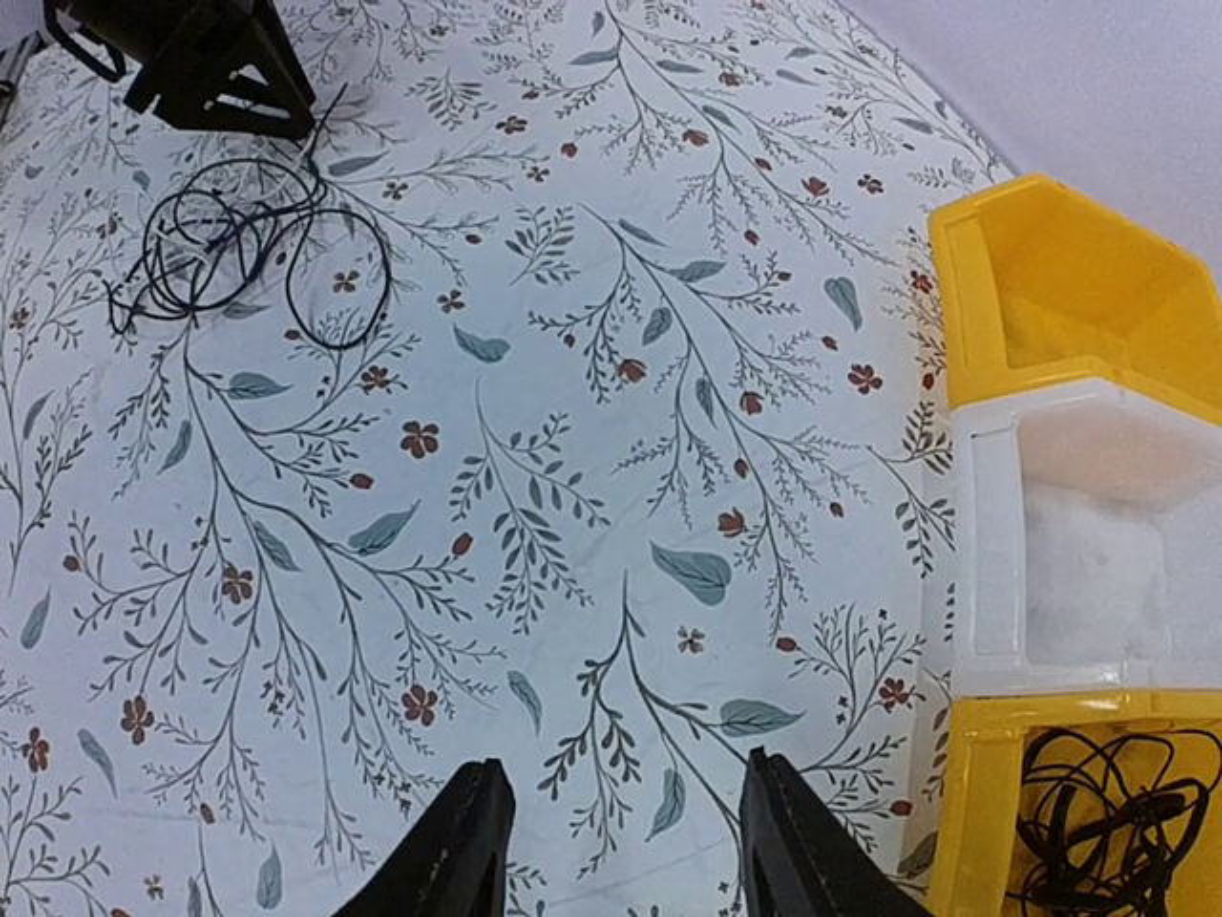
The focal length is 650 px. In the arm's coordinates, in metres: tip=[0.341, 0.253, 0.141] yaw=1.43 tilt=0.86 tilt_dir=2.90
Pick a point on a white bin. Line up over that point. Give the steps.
White bin: pixel (1089, 478)
Going straight down, the gripper lands at: (580, 753)
Offset right in the image ≈ 0.244 m
Offset up in the image ≈ 0.097 m
Image right, in the arm's axes = (cos(yaw), sin(yaw)) = (cos(1.43), sin(1.43)) = (0.140, 0.990)
Image up, in the arm's axes = (-sin(yaw), cos(yaw)) = (-0.990, 0.140)
Move = offset right × image right + offset up × image up = 0.244 × (0.140, 0.990) + 0.097 × (-0.990, 0.140) = (-0.062, 0.255) m
Target = tip + move = (0.341, 0.253) + (-0.062, 0.255) = (0.279, 0.508) m
Length of the move = √((-0.062)² + 0.255²) = 0.262 m
Lined up before the move (within 0.02 m)? 0.262 ≥ 0.02, so no
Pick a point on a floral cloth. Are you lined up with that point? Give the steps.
Floral cloth: pixel (604, 530)
Going straight down, the gripper lands at: (580, 753)
Offset right in the image ≈ 0.010 m
Offset up in the image ≈ 0.083 m
Image right, in the arm's axes = (cos(yaw), sin(yaw)) = (cos(1.43), sin(1.43)) = (0.140, 0.990)
Image up, in the arm's axes = (-sin(yaw), cos(yaw)) = (-0.990, 0.140)
Move = offset right × image right + offset up × image up = 0.010 × (0.140, 0.990) + 0.083 × (-0.990, 0.140) = (-0.081, 0.022) m
Target = tip + move = (0.341, 0.253) + (-0.081, 0.022) = (0.260, 0.275) m
Length of the move = √((-0.081)² + 0.022²) = 0.084 m
Lined up (within 0.02 m)? 0.084 ≥ 0.02, so no
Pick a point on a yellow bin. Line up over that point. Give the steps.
Yellow bin: pixel (1062, 291)
Going straight down, the gripper lands at: (580, 753)
Offset right in the image ≈ 0.273 m
Offset up in the image ≈ 0.211 m
Image right, in the arm's axes = (cos(yaw), sin(yaw)) = (cos(1.43), sin(1.43)) = (0.140, 0.990)
Image up, in the arm's axes = (-sin(yaw), cos(yaw)) = (-0.990, 0.140)
Move = offset right × image right + offset up × image up = 0.273 × (0.140, 0.990) + 0.211 × (-0.990, 0.140) = (-0.171, 0.300) m
Target = tip + move = (0.341, 0.253) + (-0.171, 0.300) = (0.170, 0.553) m
Length of the move = √((-0.171)² + 0.300²) = 0.345 m
Lined up before the move (within 0.02 m)? 0.345 ≥ 0.02, so no
